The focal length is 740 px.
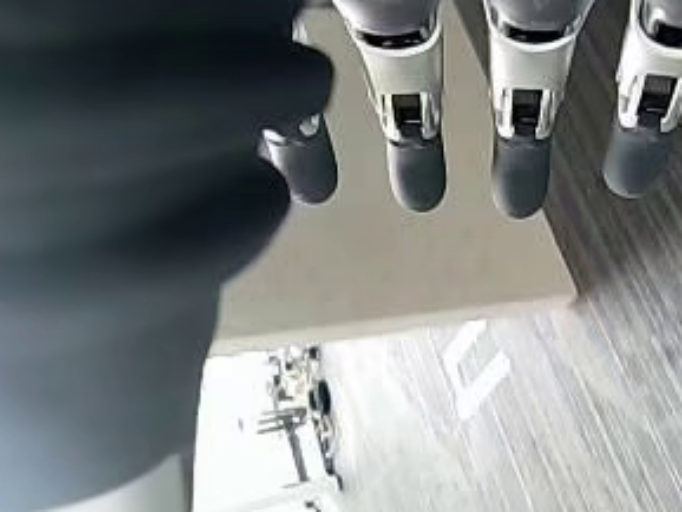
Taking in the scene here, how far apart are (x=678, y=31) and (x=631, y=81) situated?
0.94 inches

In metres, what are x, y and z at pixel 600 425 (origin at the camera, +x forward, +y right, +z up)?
(1.065, 0.393, -0.258)

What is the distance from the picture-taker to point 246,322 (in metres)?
0.931

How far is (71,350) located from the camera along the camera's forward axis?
0.057 metres

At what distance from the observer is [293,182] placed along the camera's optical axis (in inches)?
7.28

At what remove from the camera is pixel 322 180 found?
0.194m

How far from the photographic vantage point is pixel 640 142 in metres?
0.166

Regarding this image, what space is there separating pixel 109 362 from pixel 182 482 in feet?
0.056

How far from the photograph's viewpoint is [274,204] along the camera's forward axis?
7.3 cm

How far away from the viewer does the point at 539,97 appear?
156mm

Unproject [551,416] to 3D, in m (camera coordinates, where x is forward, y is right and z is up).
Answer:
(1.188, 0.351, -0.269)

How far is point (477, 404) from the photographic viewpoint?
1.431 m

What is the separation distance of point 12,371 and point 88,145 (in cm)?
1.7

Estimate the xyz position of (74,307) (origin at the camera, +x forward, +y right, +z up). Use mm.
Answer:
(56, -18, -4)

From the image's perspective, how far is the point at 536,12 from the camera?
0.417 ft

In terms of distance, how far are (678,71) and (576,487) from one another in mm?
1116
